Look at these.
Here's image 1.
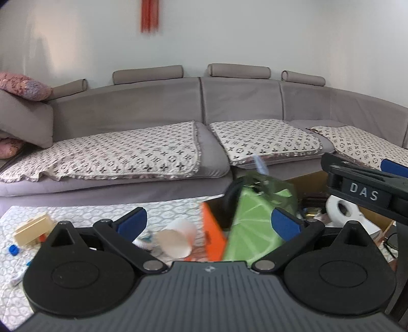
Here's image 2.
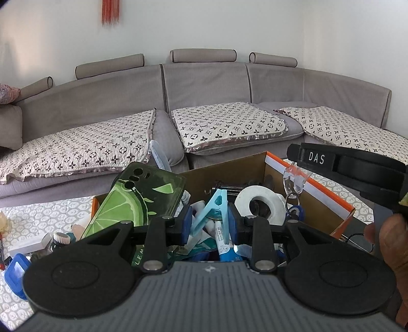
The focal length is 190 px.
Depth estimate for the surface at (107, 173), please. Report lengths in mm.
Roughly 540 millimeters.
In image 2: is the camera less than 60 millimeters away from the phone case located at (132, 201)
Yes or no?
no
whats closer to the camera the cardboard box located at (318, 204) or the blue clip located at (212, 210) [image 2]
The blue clip is closer.
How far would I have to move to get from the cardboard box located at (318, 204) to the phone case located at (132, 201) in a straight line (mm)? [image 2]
I get 177 millimeters.
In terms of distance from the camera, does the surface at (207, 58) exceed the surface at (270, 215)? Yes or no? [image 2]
yes
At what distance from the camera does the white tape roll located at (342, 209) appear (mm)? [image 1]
Somewhere near 187 millimeters.
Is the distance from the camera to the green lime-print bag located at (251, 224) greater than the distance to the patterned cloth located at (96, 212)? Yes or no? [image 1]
no
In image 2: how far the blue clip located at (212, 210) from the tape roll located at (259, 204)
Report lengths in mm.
Estimated: 63 millimeters.
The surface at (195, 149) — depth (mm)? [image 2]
That's 635 millimeters.
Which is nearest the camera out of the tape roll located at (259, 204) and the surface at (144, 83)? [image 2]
The tape roll located at (259, 204) is nearer.
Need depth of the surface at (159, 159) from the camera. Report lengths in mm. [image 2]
About 192 millimeters from the camera.
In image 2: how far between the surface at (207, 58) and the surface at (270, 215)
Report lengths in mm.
Straight line: 1143 millimeters.
